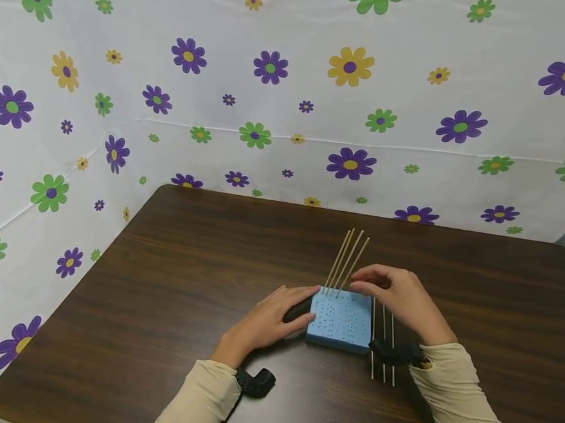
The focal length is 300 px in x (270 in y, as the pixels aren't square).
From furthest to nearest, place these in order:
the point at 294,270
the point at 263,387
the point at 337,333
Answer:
1. the point at 294,270
2. the point at 337,333
3. the point at 263,387

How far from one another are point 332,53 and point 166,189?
57.7 cm

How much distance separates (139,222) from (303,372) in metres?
0.52

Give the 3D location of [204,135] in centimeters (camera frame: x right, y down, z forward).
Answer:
(-17.8, -19.2, 66.2)

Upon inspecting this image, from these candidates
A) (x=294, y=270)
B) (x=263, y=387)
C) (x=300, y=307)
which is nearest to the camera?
(x=263, y=387)

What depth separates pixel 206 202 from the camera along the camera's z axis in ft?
2.60

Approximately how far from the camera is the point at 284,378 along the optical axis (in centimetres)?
47.5

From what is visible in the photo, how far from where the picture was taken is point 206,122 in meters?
0.63

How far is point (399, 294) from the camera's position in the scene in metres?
0.45

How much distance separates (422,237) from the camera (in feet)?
2.38

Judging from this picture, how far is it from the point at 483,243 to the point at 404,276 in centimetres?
39.8

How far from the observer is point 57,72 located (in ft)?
1.49

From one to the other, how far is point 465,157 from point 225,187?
537 mm

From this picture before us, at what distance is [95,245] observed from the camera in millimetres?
611

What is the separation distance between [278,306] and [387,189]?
0.38 m

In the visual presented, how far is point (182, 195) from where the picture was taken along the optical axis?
810 mm

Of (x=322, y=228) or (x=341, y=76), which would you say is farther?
(x=322, y=228)

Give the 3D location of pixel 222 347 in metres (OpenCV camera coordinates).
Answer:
(-0.094, 0.234, 0.461)

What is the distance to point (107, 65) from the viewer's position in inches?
22.32

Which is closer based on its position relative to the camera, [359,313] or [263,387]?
[263,387]

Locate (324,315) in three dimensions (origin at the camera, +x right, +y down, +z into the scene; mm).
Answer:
(70, 196, 520)

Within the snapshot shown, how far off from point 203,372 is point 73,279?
0.35 metres

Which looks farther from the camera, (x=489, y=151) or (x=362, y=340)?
(x=489, y=151)
